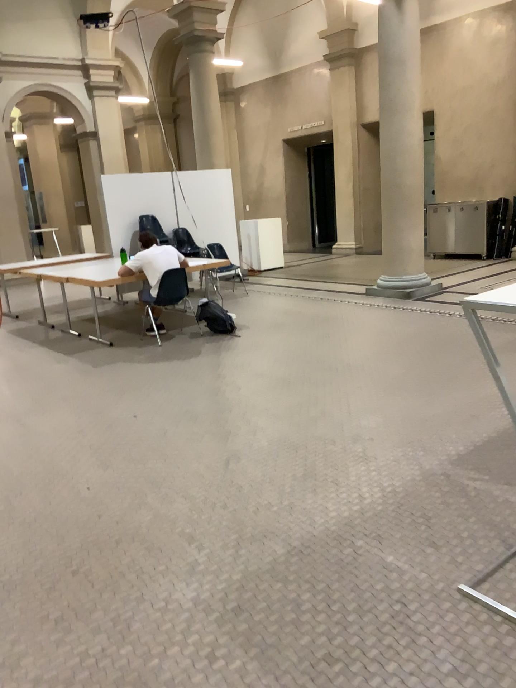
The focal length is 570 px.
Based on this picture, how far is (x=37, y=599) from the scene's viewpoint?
224 cm

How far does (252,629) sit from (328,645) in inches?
10.7

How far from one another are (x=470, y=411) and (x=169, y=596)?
2.36 metres

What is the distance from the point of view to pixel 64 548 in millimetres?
2562

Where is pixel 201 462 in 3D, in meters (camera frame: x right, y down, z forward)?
(-0.32, 0.73, 3.31)

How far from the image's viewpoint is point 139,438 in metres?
3.72

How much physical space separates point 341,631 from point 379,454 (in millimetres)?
1387

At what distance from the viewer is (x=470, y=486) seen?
2812mm

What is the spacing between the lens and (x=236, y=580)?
2260 millimetres

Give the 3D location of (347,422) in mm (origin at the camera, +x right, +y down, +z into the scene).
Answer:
(589, 560, 3740)

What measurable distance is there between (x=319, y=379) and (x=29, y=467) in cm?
227

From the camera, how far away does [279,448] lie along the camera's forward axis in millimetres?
3418

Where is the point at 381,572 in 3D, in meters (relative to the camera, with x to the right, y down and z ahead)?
(0.49, 0.93, 2.24)

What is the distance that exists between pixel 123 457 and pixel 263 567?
4.64 feet

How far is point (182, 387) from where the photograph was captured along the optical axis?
15.3 ft

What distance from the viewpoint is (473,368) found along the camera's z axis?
4.60m

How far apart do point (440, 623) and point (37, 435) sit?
2895 mm

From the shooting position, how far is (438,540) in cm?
241
